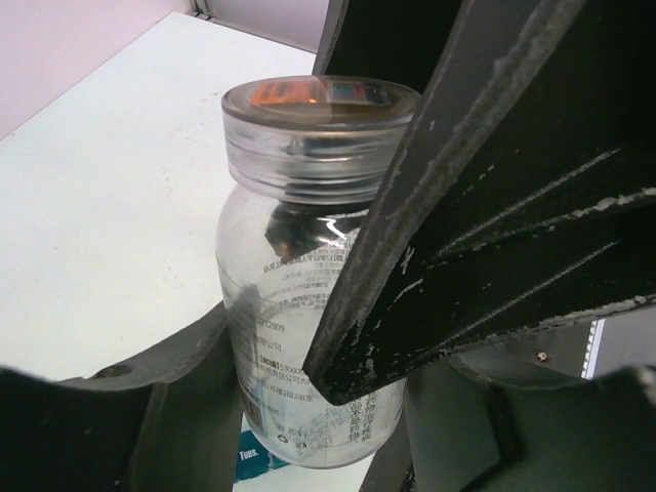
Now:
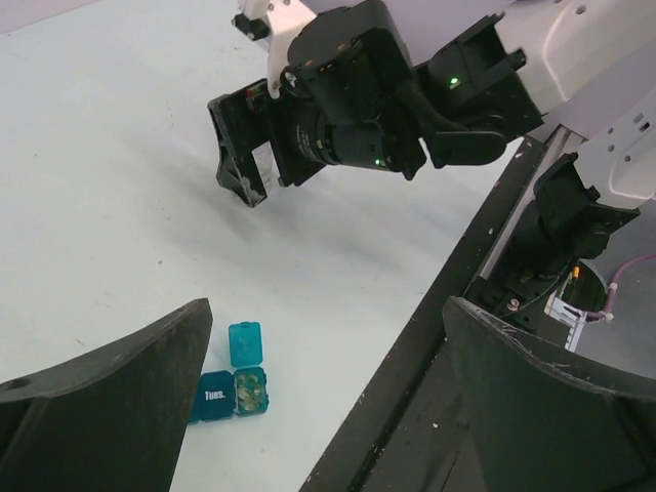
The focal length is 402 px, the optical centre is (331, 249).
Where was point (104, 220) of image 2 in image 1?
[126, 310]
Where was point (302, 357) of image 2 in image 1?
hidden
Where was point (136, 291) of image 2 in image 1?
hidden
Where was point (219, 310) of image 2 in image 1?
hidden
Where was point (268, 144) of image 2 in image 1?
hidden
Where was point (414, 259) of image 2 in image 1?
hidden
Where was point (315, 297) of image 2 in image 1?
hidden
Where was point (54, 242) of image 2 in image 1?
[86, 340]
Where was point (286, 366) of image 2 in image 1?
hidden
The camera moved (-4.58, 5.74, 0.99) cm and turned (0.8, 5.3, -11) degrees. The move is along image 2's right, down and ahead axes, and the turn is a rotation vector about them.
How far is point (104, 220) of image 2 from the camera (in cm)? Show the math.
In image 1: (126, 310)
Lens distortion: small
Without the rotation = (126, 310) rotated by (-0.8, -5.3, 11) degrees = (67, 273)
Shift in y = 273 - 220 = 53 px
Pixels from centre = 273 - 249 = 24 px
Depth = (focal length * move down - pixels from centre * move ahead) / shift = (402 * 5.74 - 24 * 0.99) / 53 = (2307.48 - 23.76) / 53 = 2283.72 / 53 = 43.1 cm
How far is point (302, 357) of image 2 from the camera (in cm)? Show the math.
In image 1: hidden, so can't triangulate
Estimated depth ~ 39.4 cm
